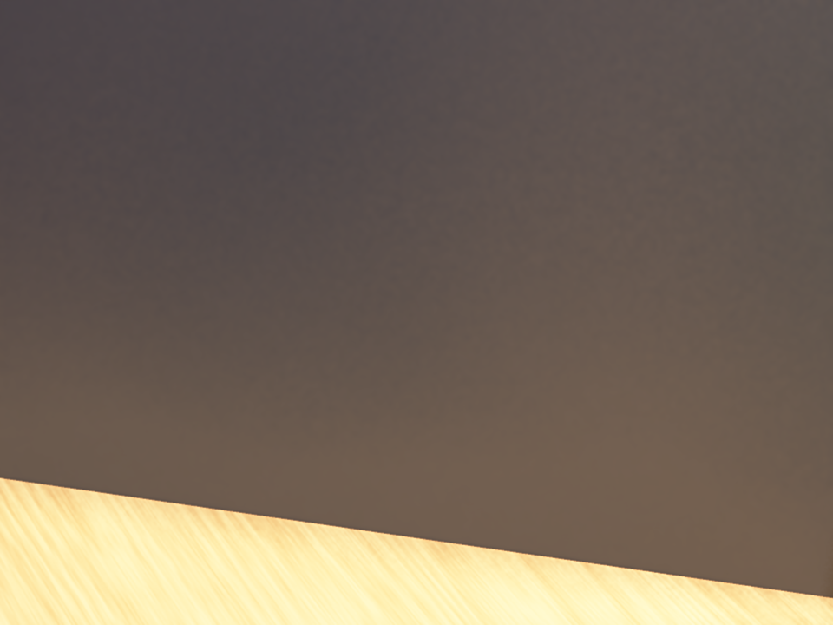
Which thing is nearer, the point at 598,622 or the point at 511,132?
the point at 511,132

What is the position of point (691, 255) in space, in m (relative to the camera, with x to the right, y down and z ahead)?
(0.069, -0.014, 0.430)

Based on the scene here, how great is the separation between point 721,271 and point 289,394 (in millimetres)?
128

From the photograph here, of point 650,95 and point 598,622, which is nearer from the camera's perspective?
point 650,95

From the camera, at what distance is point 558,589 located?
0.49 meters

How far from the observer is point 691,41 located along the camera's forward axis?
0.40 metres

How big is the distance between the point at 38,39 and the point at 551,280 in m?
0.14

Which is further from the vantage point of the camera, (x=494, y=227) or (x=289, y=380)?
(x=289, y=380)

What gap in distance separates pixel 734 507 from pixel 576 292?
8.1cm

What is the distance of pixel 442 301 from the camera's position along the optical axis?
45.4 cm

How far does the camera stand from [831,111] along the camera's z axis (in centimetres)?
39.9

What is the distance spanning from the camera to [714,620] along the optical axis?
48.0cm

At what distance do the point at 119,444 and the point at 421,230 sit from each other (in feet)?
0.42

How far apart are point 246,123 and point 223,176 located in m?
0.02

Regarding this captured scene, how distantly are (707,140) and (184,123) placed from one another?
0.13 meters

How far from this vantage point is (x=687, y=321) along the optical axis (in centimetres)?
44.1

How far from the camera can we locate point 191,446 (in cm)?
50.3

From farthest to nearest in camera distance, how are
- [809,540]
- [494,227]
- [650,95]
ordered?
[809,540], [494,227], [650,95]

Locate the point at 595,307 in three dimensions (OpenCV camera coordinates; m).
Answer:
(0.046, -0.001, 0.445)

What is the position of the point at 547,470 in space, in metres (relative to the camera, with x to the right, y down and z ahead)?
(0.037, 0.044, 0.481)

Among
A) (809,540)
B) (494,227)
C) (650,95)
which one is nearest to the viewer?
(650,95)

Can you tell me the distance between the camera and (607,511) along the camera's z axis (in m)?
0.48

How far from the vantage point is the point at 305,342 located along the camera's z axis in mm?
472
